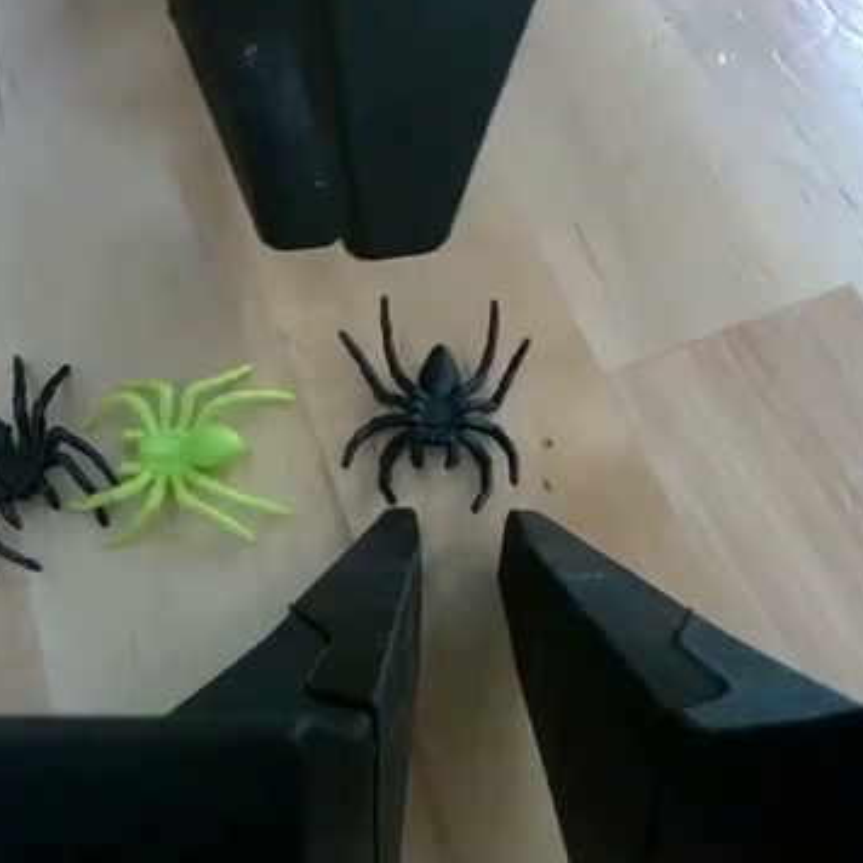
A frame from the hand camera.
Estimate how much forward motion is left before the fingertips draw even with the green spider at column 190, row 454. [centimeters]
1.1cm

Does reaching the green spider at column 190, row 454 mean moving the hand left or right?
Left

